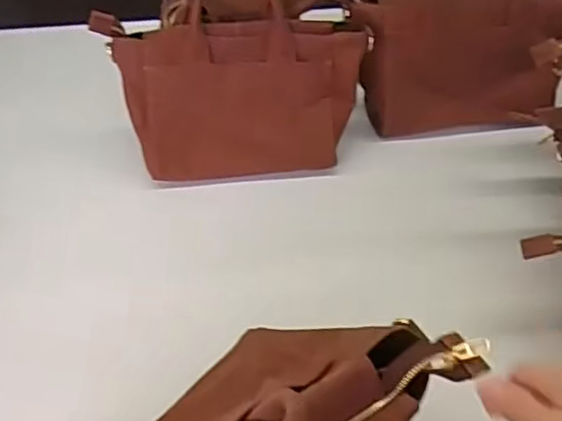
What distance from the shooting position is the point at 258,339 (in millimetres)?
536

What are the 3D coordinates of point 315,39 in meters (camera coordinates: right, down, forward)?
(0.041, -0.210, 0.799)

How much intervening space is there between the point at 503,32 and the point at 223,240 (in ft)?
1.45

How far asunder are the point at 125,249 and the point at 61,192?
0.13 metres

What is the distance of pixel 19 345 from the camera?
833mm

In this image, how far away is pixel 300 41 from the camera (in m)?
0.80

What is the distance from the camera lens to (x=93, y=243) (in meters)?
0.94

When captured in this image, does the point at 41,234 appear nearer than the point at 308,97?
No

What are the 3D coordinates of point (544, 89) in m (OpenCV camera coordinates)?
(0.345, -0.158, 0.869)

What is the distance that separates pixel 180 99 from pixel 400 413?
1.698 feet

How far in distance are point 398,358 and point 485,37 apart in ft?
1.74

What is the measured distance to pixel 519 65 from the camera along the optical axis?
84.6cm

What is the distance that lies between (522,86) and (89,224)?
0.63m

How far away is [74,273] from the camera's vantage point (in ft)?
3.00

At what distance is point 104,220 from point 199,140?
0.799ft

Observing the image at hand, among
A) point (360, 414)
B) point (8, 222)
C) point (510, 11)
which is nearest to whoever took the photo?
point (360, 414)

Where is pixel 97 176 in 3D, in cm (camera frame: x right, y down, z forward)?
(-28.7, -5.3, 98.9)

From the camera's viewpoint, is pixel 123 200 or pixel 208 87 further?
pixel 123 200

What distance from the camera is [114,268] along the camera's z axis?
36.90 inches

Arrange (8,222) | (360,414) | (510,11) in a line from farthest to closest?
1. (8,222)
2. (510,11)
3. (360,414)

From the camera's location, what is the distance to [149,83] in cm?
79.3

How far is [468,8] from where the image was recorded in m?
0.80
